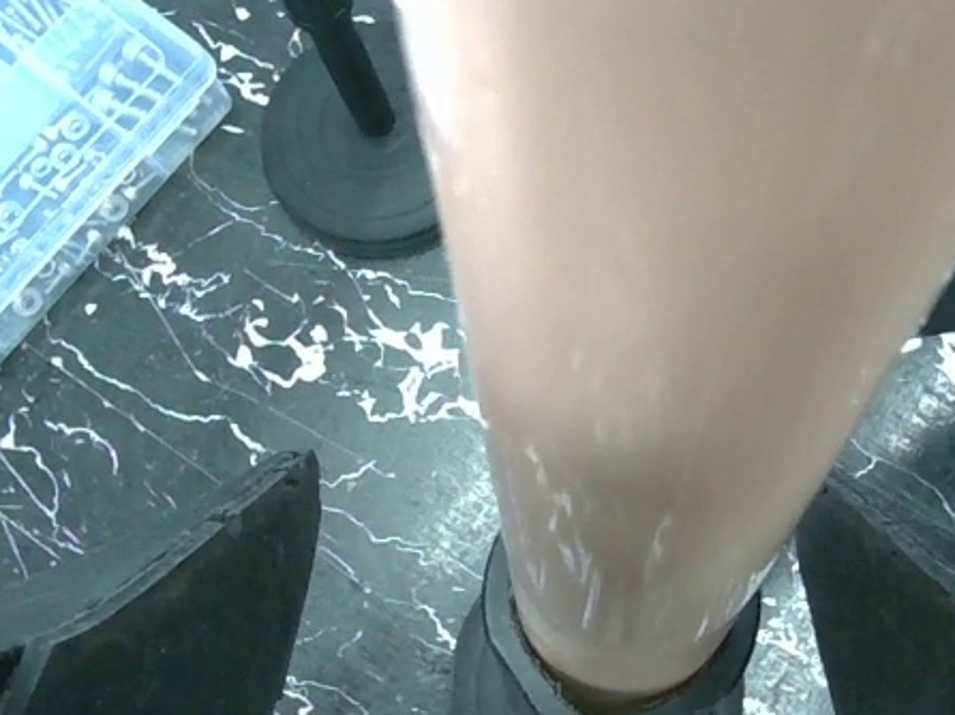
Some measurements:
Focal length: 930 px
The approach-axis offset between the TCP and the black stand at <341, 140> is 250 mm.
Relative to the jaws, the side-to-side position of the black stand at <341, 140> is 96 mm left.
